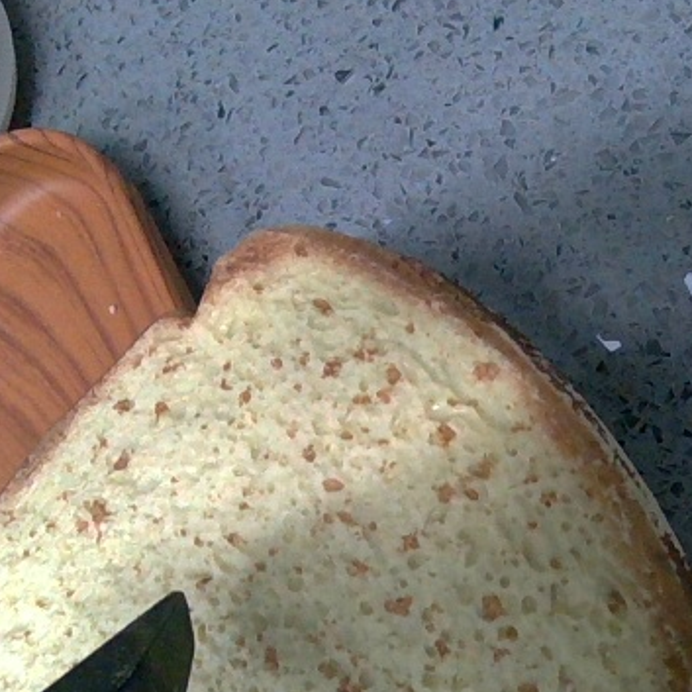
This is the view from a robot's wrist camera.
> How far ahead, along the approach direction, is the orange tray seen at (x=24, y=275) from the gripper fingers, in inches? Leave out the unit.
3.4
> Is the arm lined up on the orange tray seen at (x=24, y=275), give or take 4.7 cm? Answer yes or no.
No.
